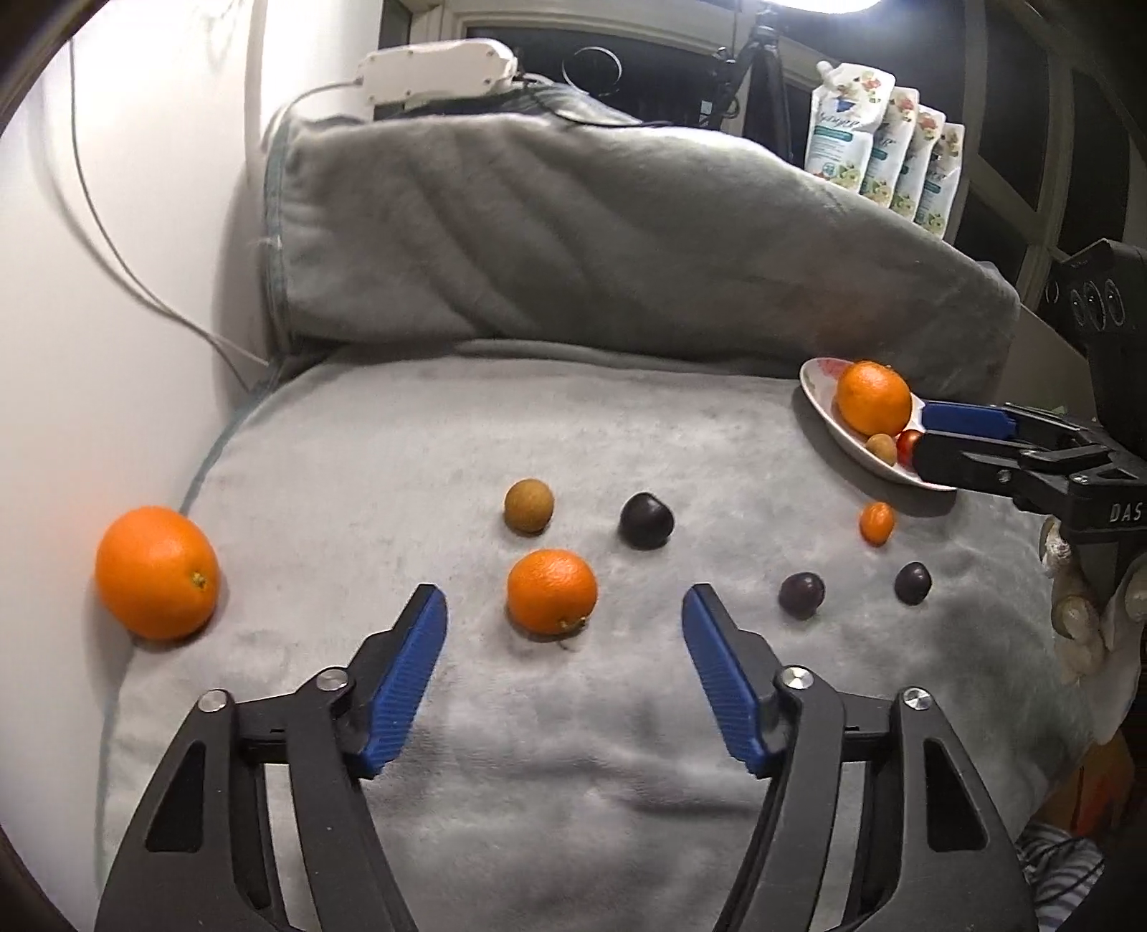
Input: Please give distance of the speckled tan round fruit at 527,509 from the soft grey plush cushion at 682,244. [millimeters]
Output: roughly 225 mm
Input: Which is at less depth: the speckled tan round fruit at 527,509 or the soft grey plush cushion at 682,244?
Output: The speckled tan round fruit, by the look of it.
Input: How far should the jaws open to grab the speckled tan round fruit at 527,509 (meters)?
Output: Approximately 0.025 m.
